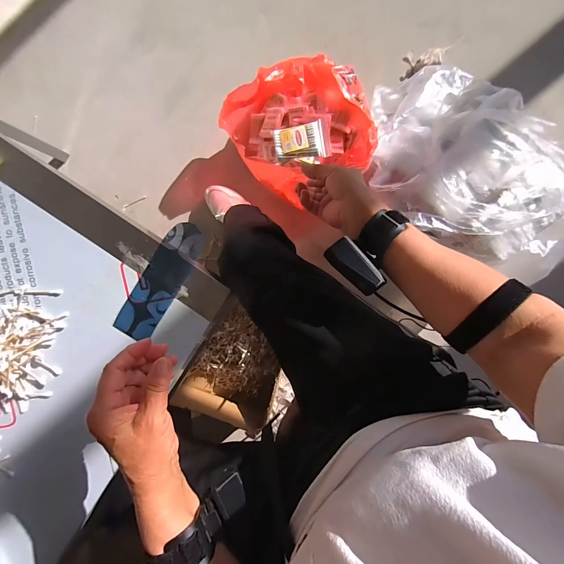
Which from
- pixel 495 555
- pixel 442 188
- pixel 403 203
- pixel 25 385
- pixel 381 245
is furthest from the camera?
pixel 403 203

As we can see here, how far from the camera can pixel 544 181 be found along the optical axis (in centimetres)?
61.1

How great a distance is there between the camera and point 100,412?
24.7cm

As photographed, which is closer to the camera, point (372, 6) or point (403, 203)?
point (403, 203)

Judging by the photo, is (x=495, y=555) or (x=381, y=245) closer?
(x=495, y=555)

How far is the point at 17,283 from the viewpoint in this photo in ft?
1.44

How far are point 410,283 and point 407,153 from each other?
1.524ft

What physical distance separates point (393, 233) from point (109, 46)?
1.07 meters

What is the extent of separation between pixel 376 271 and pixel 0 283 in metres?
0.55

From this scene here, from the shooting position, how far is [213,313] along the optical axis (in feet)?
1.40

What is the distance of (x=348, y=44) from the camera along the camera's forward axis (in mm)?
857

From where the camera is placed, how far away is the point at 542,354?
21.5cm

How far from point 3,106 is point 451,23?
1.33 meters

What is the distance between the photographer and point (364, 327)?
357mm

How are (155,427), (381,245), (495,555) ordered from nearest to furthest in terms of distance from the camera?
(495,555) → (155,427) → (381,245)

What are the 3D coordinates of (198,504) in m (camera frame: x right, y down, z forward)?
(-0.082, 0.221, 0.284)

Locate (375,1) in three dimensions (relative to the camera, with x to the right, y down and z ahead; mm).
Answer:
(266, -803, 821)

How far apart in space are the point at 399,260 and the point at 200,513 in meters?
0.32

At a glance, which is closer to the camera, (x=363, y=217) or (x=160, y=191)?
(x=363, y=217)

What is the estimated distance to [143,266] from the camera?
0.43 m

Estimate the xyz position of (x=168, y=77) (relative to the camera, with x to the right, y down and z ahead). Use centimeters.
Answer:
(-34.7, -62.4, 87.3)

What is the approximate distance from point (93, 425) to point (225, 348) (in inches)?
22.70

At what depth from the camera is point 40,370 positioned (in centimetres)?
44.3
